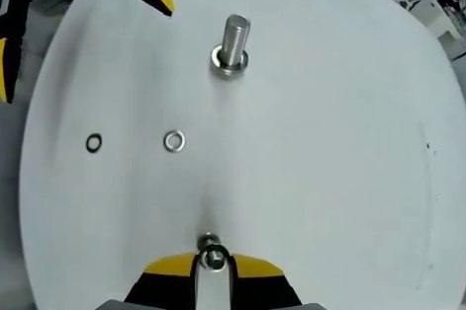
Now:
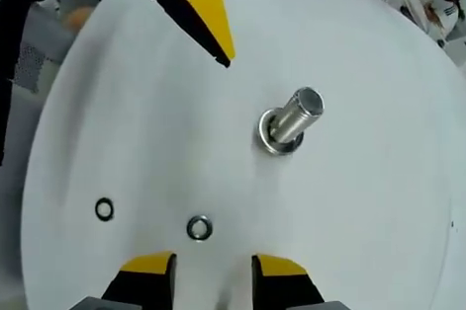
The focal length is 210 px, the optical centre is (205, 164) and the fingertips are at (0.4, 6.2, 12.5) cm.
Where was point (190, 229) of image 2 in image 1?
[165, 142]
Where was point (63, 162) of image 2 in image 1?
[54, 121]
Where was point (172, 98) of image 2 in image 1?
[140, 50]
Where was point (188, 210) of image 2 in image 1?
[162, 128]
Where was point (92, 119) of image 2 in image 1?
[77, 81]
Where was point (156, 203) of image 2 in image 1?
[136, 128]
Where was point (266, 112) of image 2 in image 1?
[216, 48]
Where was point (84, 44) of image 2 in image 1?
[67, 28]
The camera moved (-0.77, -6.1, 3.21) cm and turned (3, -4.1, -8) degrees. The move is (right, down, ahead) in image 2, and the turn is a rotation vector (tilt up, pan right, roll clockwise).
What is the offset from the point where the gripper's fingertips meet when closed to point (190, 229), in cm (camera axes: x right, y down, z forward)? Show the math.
Match in image 1: (165, 142)
Lens distortion: small
Corrected for the turn = (165, 142) rotated by (-3, 4.1, 8) degrees = (183, 149)
Parallax in y = 149 - 229 = -80 px
Pixels from centre = 149 - 164 = -15 px
Depth = (focal length * move down - pixels from centre * move ahead) / parallax = (210 * (-6.1) - (-15) * 3.21) / (-80) = (-1281 - (-48.15)) / (-80) = -1232.85 / (-80) = 15.4 cm
Right of the camera: about -1.2 cm
Down from the camera: about 4.9 cm
Offset = (right, down, depth) - fingertips = (-1.2, 4.9, 15.4) - (0.4, 6.2, 12.5) = (-1.6, -1.3, 2.9) cm
Between the fingers? no
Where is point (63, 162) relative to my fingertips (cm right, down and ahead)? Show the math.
Match in image 1: (54, 121)
Lens distortion: too large to triangulate
Estimated depth: about 16.3 cm
Right of the camera: about -13.1 cm
Down from the camera: about -0.2 cm
Offset = (right, down, depth) - fingertips = (-13.1, -0.2, 16.3) - (0.4, 6.2, 12.5) = (-13.5, -6.4, 3.8) cm
Between the fingers? no
